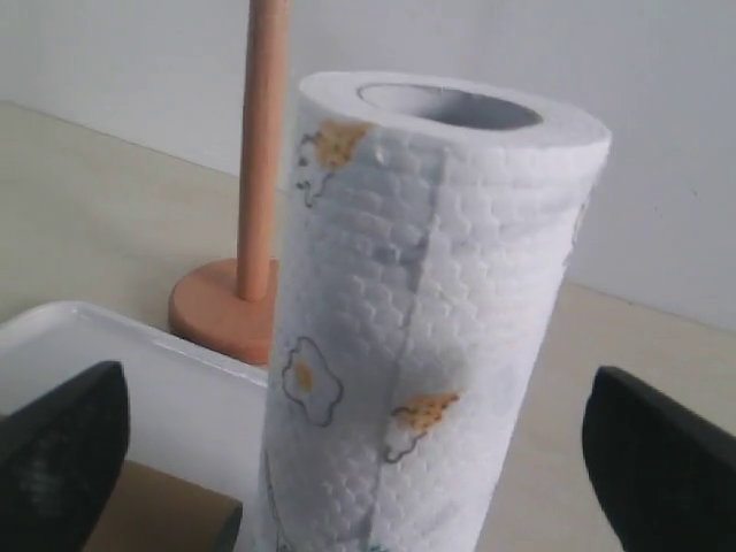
1. In comparison with the tray located at (198, 401), is the paper towel roll positioned left or right in the photo?
Right
2. Versus the paper towel roll, is the tray located at (198, 401) closer or farther in camera depth?
Farther
3. Is the tray located at (198, 401) down or up from the paper towel roll, going by the image?
Down
